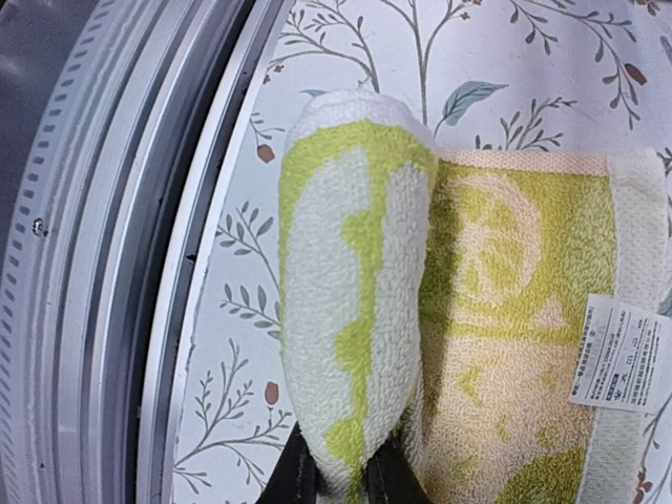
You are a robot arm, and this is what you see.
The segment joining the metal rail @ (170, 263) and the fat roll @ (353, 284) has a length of 117 millimeters.
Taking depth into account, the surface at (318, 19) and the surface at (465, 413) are 158 millimeters apart.
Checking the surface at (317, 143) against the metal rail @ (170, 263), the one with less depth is the surface at (317, 143).
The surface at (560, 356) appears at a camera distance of 83 millimeters.
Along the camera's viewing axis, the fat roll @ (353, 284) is 72 millimeters out.
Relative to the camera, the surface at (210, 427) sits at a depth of 122 millimeters.
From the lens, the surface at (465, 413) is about 89 millimeters away.
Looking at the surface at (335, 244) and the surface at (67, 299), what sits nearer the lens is the surface at (335, 244).
